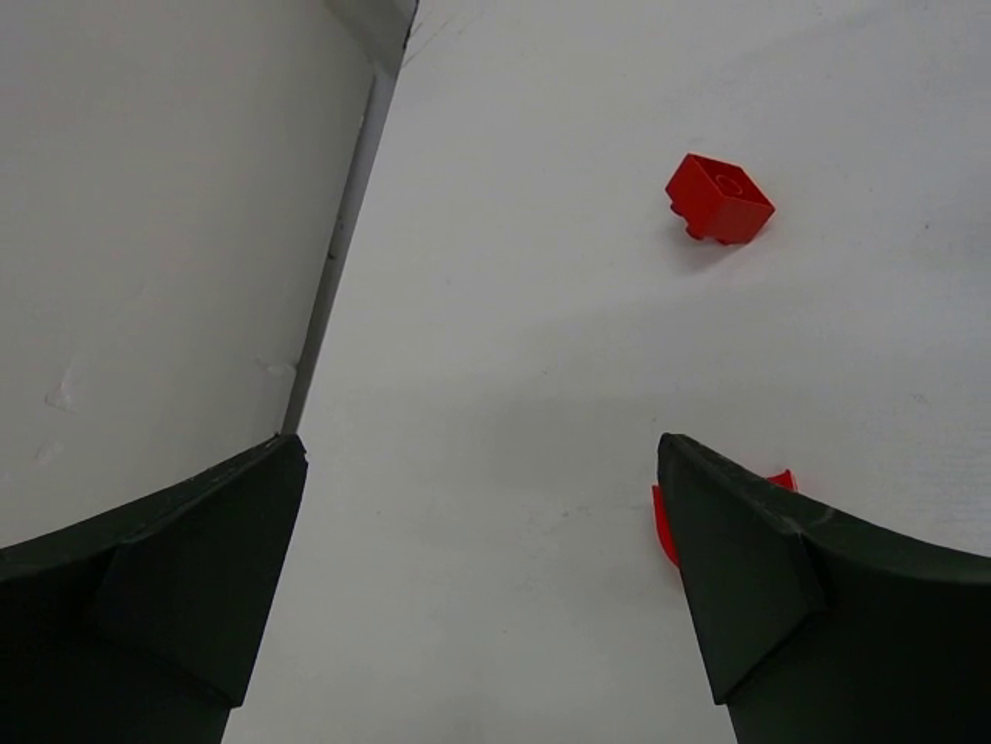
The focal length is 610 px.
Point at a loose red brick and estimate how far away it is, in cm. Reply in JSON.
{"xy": [722, 199], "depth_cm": 23.7}
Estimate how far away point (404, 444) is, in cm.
32.9
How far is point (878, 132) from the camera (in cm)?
24.9
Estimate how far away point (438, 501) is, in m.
0.30
